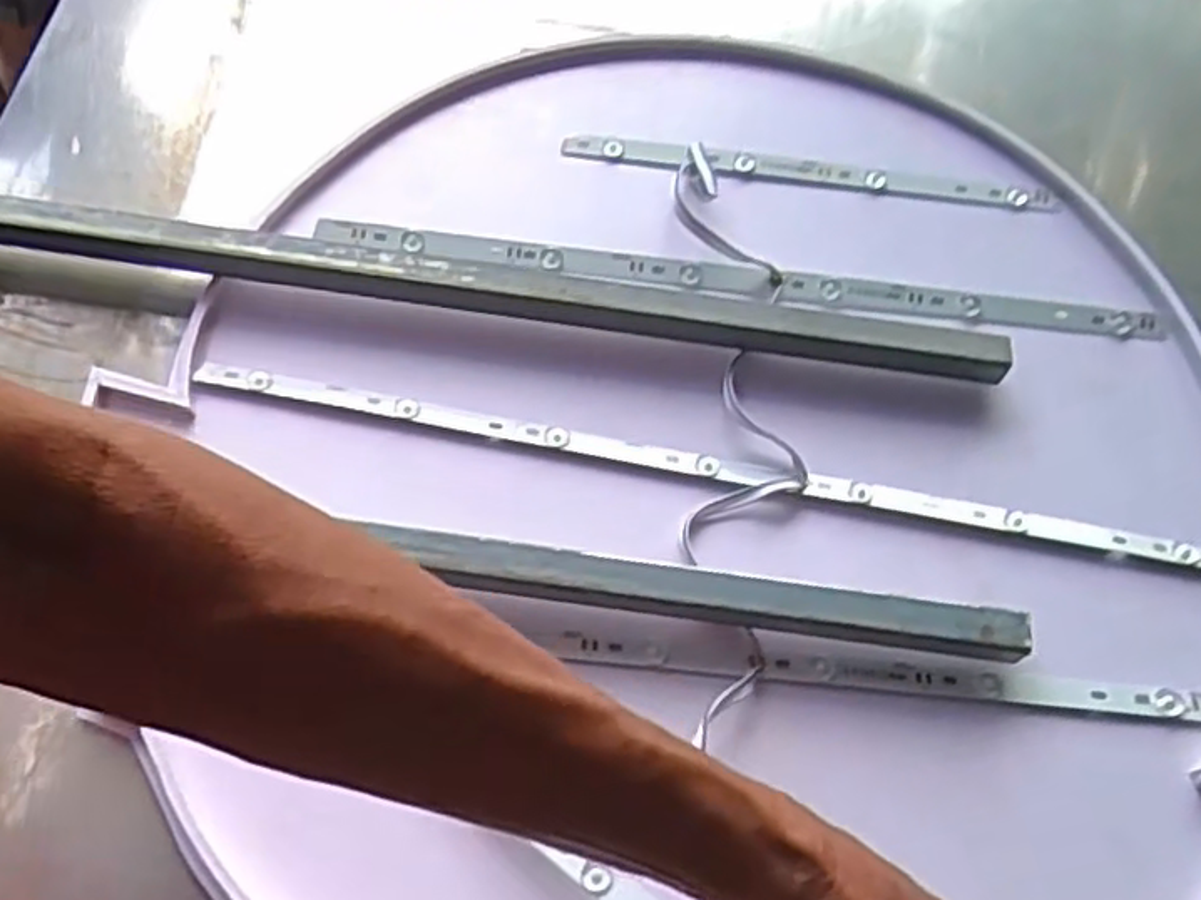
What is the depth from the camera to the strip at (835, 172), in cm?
60.2
